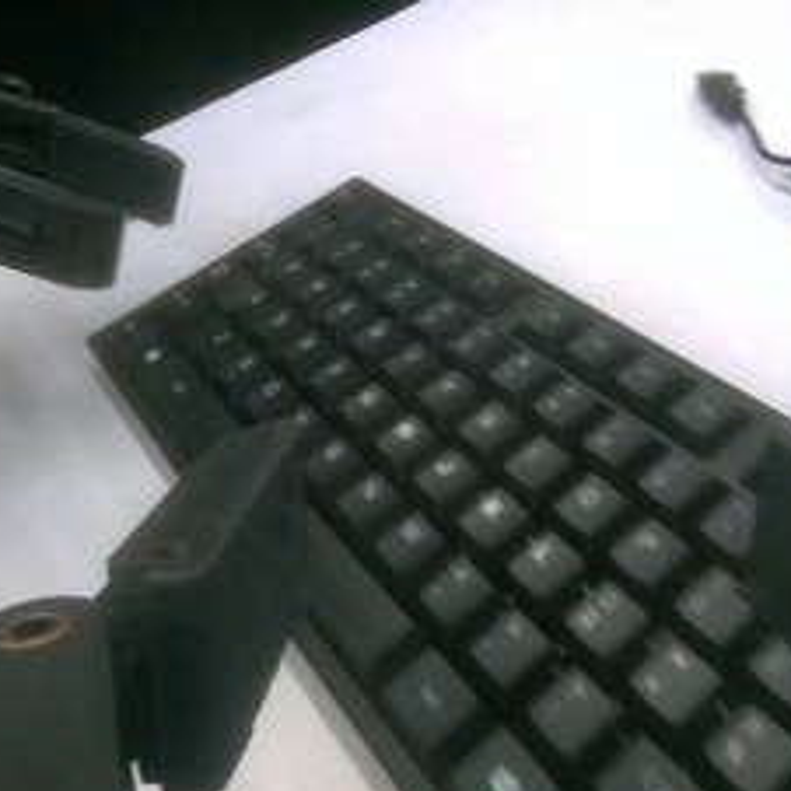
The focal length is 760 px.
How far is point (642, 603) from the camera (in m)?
0.167
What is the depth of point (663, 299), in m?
0.263
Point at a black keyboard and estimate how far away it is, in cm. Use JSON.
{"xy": [579, 698], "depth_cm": 15.3}
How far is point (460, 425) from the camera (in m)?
0.210
